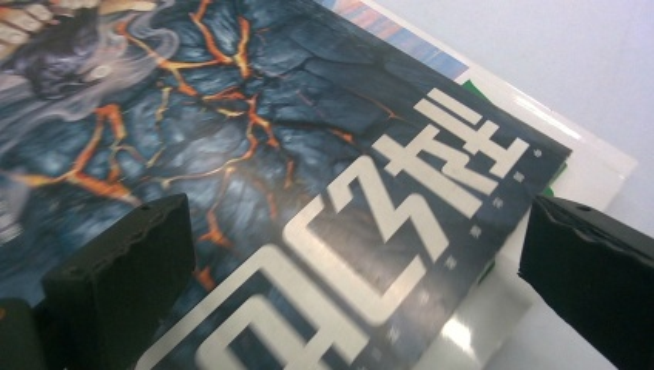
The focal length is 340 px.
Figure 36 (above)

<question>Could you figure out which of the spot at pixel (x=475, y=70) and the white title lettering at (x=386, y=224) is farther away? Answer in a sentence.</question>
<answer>The spot at pixel (x=475, y=70) is the farther one.</answer>
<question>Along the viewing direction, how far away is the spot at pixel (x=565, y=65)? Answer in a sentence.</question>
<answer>I'd estimate 17.4 centimetres.</answer>
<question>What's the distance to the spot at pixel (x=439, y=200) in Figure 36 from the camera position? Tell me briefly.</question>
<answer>Depth: 10.7 centimetres.</answer>
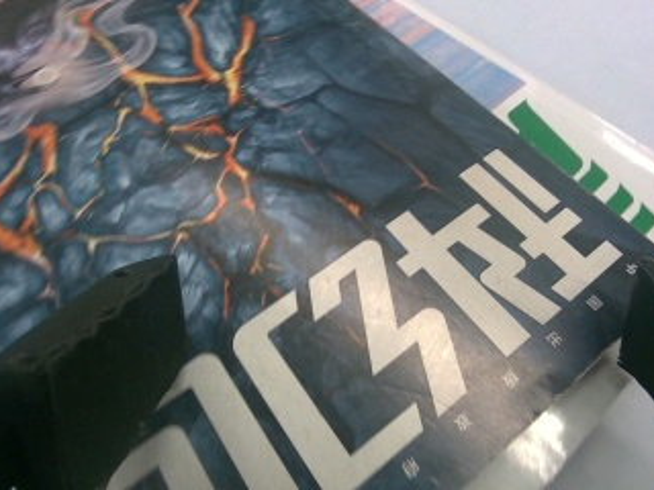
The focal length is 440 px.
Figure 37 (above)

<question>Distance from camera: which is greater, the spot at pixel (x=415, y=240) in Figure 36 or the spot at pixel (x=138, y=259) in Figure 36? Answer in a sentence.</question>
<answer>The spot at pixel (x=415, y=240) in Figure 36 lies farther out.</answer>
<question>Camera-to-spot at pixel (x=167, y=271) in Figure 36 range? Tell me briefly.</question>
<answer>Close to 7.3 centimetres.</answer>
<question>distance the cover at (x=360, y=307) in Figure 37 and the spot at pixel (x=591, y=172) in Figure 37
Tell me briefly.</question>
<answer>Around 8.2 centimetres.</answer>
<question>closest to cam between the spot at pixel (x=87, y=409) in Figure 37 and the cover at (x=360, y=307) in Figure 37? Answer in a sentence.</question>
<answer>The spot at pixel (x=87, y=409) in Figure 37 is in front.</answer>
